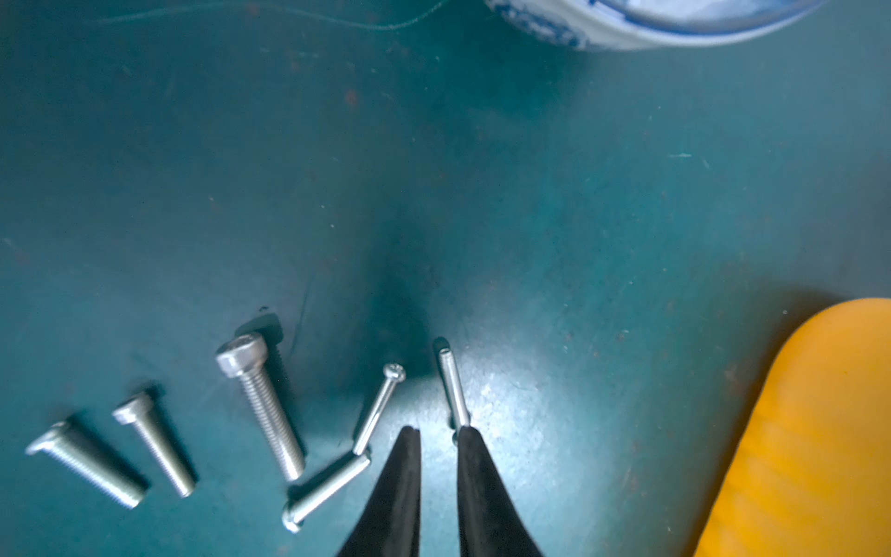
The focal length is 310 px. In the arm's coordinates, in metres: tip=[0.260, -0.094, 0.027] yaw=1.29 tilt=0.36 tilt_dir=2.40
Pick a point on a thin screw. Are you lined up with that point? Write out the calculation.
Thin screw: pixel (453, 386)
Where the gripper would land: (433, 409)
Gap right in the image ≈ 0.007 m
Gap up in the image ≈ 0.009 m
Image right, in the arm's axes = (cos(yaw), sin(yaw)) = (cos(1.29), sin(1.29)) = (0.277, 0.961)
Image up, in the arm's axes = (-sin(yaw), cos(yaw)) = (-0.961, 0.277)
Move = gap right × image right + gap up × image up = 0.007 × (0.277, 0.961) + 0.009 × (-0.961, 0.277) = (-0.007, 0.009) m
Goal = tip + move = (0.260, -0.094) + (-0.007, 0.009) = (0.253, -0.085) m
Distance to move = √((-0.007)² + 0.009²) = 0.011 m
Lined up (within 0.02 m)? 0.011 < 0.02, so yes
